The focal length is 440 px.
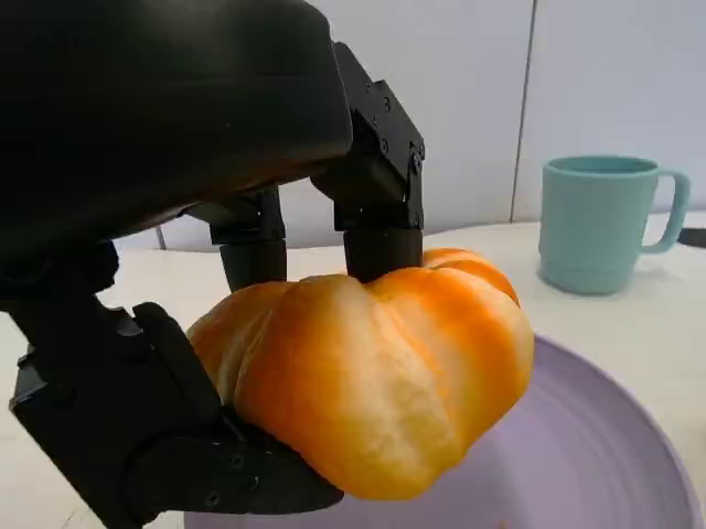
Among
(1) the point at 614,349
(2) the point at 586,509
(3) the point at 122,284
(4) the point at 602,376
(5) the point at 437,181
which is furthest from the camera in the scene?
(5) the point at 437,181

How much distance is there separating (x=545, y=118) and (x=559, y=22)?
0.086 m

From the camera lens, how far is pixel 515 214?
494mm

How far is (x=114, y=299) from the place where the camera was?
372 millimetres

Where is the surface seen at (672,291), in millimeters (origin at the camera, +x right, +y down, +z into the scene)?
(247, 20, 339)

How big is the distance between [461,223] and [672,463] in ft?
1.151

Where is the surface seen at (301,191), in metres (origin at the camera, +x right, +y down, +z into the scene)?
(-0.061, -0.081, 0.469)

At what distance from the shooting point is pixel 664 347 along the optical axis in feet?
0.904

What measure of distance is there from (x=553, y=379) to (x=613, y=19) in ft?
1.166

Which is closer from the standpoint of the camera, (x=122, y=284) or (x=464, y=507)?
(x=464, y=507)

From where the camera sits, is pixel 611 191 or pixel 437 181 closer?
pixel 611 191

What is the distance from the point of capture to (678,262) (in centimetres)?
38.1

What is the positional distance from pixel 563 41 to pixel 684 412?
33.9cm

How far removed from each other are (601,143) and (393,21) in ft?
0.826

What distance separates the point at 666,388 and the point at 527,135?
0.953 feet

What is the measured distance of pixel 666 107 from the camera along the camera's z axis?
0.436 meters

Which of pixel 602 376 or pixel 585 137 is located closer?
pixel 602 376

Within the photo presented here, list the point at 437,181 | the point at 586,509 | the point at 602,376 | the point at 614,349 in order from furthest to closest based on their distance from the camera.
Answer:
1. the point at 437,181
2. the point at 614,349
3. the point at 602,376
4. the point at 586,509

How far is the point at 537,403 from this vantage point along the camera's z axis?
223 millimetres

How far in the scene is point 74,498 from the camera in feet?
0.652

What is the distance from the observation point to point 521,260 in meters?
0.406

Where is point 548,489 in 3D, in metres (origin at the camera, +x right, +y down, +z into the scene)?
(0.081, 0.096, 0.184)

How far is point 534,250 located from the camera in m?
0.425
